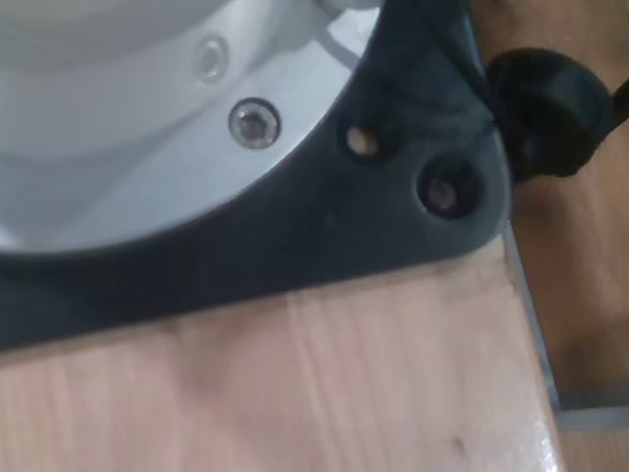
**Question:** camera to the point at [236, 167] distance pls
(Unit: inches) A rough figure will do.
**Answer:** 7 in

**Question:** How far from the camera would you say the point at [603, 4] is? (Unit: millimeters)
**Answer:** 1210 mm

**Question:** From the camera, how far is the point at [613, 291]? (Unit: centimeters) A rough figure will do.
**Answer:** 112 cm

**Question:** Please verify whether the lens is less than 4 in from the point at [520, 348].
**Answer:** nope

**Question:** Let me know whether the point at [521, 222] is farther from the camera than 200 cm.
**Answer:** nope

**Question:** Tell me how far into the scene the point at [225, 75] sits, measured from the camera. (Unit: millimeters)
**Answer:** 176 mm

